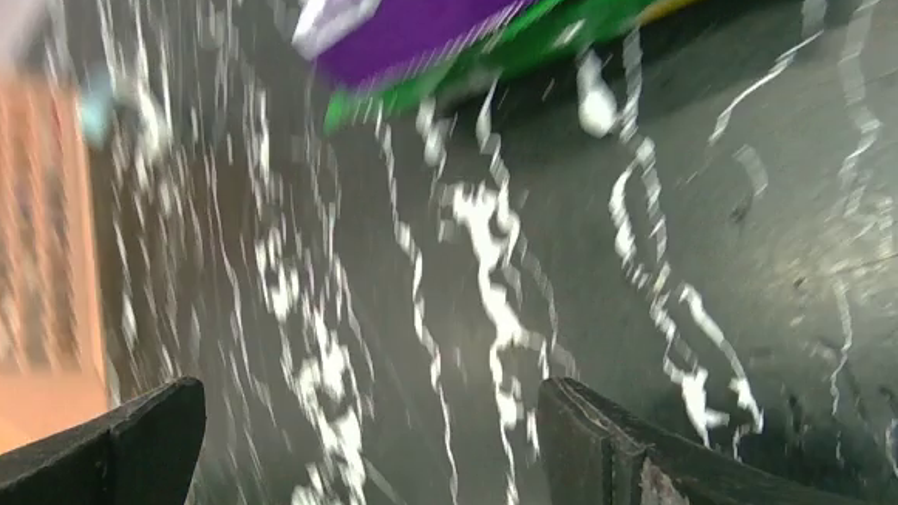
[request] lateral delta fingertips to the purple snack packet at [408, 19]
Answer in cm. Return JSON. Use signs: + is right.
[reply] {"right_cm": 1.1}
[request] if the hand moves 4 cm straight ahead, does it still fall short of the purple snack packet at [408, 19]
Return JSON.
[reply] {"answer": true}
